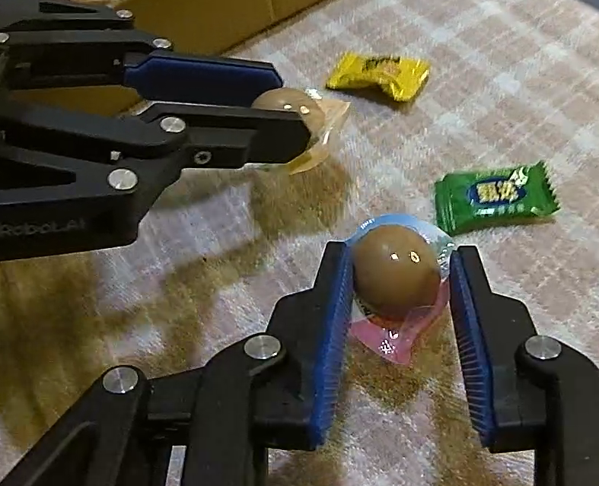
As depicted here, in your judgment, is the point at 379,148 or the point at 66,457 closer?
the point at 66,457

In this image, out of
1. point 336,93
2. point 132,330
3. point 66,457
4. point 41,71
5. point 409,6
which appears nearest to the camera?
point 66,457

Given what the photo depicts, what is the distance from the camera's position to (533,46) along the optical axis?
0.666ft

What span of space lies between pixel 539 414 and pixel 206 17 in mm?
230

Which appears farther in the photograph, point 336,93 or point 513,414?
point 336,93

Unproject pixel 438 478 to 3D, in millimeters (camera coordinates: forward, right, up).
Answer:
(132, 39, -77)

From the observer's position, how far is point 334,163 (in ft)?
0.65

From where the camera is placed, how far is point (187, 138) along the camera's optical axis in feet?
0.41

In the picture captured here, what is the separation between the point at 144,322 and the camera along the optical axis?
0.18m

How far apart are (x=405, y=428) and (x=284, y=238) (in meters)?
0.09

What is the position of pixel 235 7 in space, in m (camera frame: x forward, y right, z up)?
(0.227, -0.038, 0.122)

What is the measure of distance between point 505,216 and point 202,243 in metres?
0.12

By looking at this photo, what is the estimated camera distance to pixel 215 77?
16.3cm

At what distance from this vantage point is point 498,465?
12.8 centimetres

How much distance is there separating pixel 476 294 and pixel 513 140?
0.11m

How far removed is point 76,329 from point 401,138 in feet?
0.54

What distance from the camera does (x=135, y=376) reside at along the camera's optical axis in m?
0.08

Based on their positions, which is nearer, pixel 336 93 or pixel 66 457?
pixel 66 457

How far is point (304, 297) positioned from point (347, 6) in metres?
0.21

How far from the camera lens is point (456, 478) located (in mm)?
130

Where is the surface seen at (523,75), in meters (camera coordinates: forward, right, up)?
(0.196, 0.106, 0.078)

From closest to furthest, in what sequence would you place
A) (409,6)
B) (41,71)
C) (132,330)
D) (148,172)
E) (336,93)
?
1. (148,172)
2. (41,71)
3. (132,330)
4. (336,93)
5. (409,6)

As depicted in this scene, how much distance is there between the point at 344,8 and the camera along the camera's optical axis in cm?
24.9
